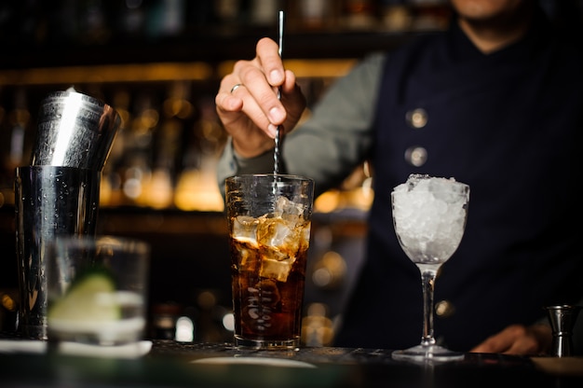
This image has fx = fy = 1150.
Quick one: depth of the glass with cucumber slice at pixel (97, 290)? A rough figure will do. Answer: 35 inches.
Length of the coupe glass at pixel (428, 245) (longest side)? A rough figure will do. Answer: 6 inches.
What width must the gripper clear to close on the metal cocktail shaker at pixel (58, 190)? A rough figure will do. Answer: 3 inches.
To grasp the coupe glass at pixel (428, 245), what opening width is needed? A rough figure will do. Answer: 2 inches.
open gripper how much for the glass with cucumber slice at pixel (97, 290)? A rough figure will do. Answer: 3 inches.
